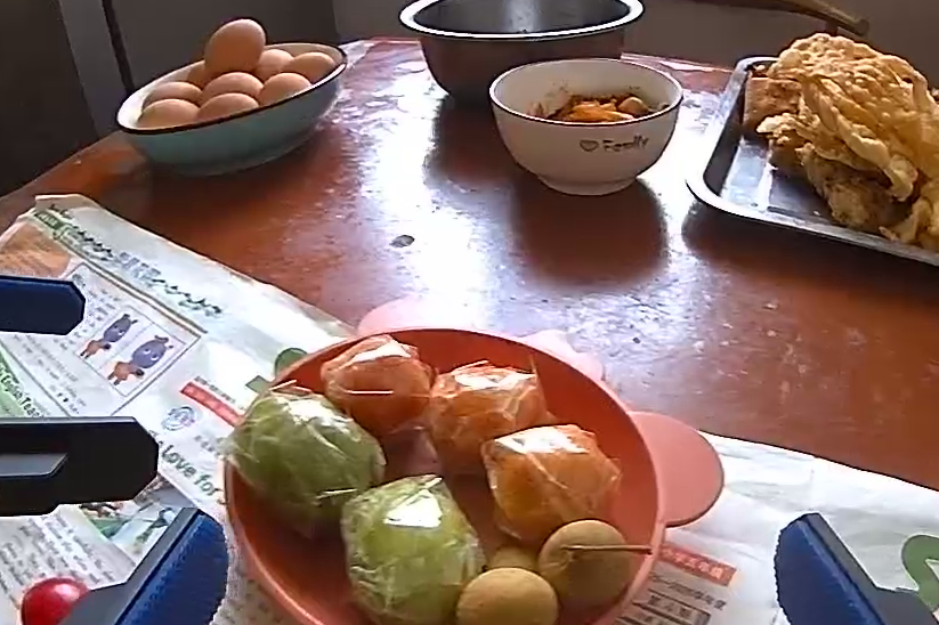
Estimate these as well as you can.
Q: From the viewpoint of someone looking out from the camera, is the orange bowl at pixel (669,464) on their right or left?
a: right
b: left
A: a: right
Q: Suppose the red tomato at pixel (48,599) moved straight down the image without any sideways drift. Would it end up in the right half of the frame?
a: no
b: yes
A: a: no
